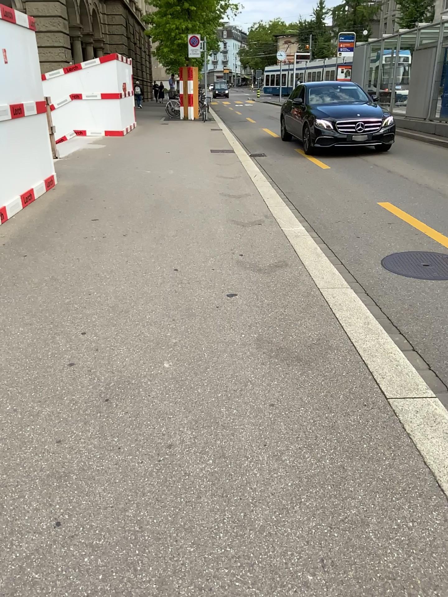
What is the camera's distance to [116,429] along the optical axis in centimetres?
212

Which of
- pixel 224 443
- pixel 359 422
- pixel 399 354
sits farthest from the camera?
pixel 399 354

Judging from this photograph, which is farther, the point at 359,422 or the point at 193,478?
the point at 359,422

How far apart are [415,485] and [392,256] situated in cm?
298

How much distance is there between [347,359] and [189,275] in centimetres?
155

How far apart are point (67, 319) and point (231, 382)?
1.20 meters

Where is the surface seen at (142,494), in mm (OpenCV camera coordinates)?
(-297, 712, 1787)

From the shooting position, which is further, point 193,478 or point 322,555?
point 193,478

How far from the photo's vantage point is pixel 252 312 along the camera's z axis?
3.24 meters

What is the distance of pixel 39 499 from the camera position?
176cm

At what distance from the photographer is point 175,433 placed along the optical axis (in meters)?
2.11

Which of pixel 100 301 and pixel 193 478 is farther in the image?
pixel 100 301

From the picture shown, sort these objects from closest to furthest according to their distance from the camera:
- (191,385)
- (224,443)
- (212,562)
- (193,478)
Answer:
1. (212,562)
2. (193,478)
3. (224,443)
4. (191,385)

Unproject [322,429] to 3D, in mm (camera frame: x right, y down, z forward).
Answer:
(423, 577, 2162)

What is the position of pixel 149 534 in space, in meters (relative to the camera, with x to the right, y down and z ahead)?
(-0.25, 0.78, 1.63)

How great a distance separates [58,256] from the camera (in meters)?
4.15

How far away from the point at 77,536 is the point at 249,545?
1.84 feet

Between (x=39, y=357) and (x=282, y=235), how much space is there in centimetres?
284

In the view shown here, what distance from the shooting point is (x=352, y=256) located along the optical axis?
4492 millimetres

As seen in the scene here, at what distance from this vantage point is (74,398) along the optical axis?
2314 mm

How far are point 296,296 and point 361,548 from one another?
2071mm

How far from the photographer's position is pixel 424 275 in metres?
4.12

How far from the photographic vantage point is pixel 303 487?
1838 millimetres
